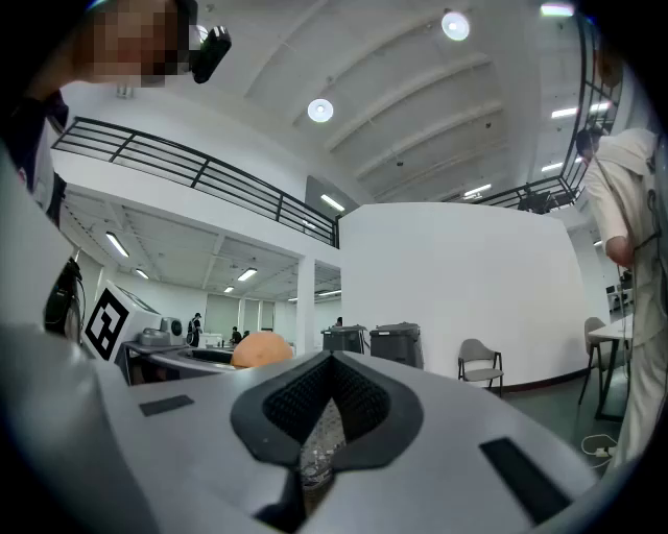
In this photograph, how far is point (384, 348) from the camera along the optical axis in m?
1.637

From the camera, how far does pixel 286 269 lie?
12.887ft

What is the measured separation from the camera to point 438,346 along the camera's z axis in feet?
5.905

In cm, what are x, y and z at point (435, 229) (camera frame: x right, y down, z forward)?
(156.3, -67.8, 216.3)

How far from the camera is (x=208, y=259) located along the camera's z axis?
295.8cm

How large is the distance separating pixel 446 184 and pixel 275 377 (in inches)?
291.78

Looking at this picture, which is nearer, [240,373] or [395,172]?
[240,373]

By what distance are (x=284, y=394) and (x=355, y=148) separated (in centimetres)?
582.6

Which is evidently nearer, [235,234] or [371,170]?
[235,234]

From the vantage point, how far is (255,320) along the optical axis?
584.8 cm

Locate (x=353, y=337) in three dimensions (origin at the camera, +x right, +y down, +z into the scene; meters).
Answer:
(0.257, 0.884, 2.098)

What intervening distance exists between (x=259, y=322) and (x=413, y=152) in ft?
27.335

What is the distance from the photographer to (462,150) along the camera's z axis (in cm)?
354.0

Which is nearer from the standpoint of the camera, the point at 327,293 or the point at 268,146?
the point at 268,146

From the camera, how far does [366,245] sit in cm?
303.7

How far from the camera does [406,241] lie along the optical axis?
247.4cm

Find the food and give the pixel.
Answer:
[261, 349]

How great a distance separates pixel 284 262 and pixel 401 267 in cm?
249.1
